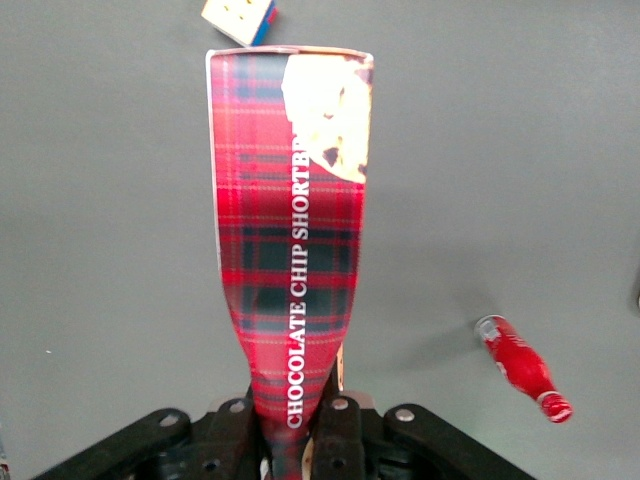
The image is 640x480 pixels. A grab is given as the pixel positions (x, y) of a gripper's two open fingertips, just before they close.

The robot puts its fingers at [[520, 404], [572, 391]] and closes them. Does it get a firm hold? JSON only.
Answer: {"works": true}

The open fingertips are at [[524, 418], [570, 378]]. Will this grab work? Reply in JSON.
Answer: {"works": true}

